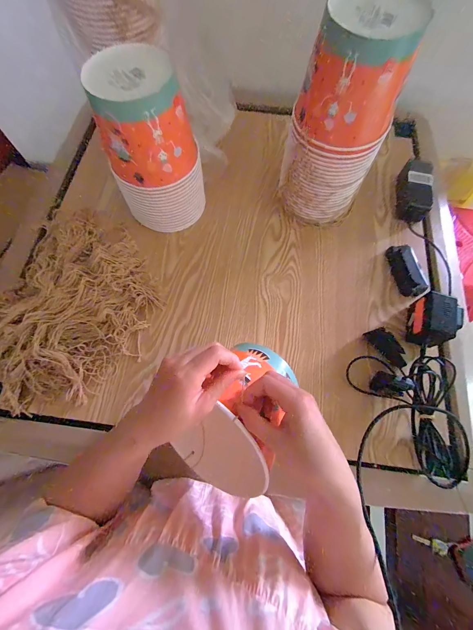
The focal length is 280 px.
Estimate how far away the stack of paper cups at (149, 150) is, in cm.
48.3
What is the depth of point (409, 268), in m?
0.54
